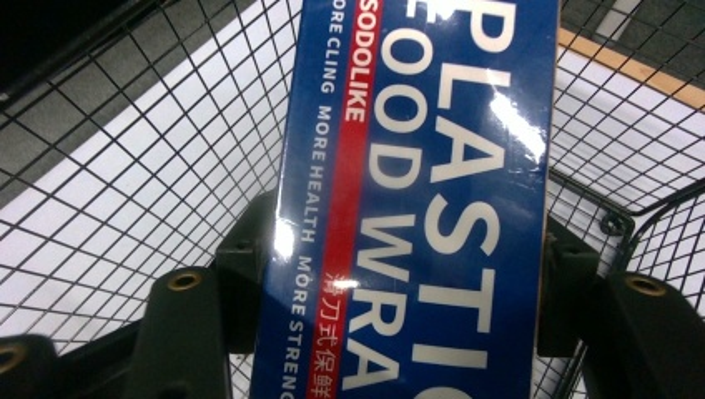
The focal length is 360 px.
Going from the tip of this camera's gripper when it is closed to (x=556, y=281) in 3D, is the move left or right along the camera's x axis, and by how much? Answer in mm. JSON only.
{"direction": "right", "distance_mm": 29}

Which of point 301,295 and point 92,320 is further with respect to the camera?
point 92,320

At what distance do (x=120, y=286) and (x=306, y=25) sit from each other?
21.3 centimetres

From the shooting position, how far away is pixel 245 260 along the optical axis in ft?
0.218

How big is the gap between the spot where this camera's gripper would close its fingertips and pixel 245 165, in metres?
0.171

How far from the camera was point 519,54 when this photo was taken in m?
0.065

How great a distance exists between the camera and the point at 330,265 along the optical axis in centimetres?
6.2

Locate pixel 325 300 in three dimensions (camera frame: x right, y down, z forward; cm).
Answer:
(-0.5, 1.7, 6.2)

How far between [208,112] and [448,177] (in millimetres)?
254

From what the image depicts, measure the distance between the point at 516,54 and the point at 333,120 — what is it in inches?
1.40

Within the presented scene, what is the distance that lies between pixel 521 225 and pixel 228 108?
10.10 inches

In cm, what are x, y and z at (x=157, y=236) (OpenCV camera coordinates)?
(-12.8, 2.5, 23.6)

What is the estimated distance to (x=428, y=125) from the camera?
0.211 ft

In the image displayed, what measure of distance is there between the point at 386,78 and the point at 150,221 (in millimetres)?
228

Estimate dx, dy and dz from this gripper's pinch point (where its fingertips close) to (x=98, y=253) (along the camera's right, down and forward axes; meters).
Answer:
(-0.172, 0.029, 0.119)

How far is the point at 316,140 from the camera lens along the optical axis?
64mm

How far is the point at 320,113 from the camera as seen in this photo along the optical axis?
0.064 meters

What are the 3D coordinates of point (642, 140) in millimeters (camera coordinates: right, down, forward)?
(217, -44, 268)

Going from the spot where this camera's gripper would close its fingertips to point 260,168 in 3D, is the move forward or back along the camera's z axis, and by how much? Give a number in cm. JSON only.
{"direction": "forward", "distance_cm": 14.5}

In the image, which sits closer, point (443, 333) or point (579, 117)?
point (443, 333)

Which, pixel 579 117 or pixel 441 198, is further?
pixel 579 117

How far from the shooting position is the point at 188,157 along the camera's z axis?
259 millimetres

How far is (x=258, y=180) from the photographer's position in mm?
254

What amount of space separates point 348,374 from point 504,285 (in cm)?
3.1

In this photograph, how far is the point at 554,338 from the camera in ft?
0.223
